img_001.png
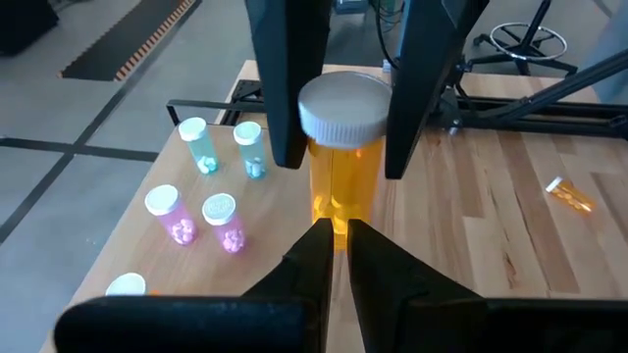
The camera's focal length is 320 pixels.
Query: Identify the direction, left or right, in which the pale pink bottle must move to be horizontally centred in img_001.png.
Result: Right.
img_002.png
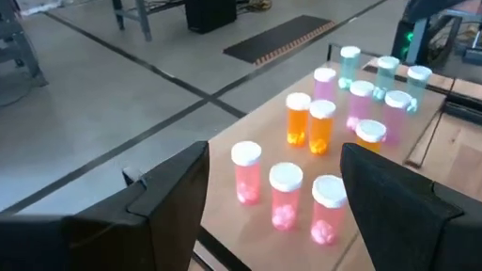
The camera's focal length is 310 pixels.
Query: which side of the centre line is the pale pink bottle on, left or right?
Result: Right.
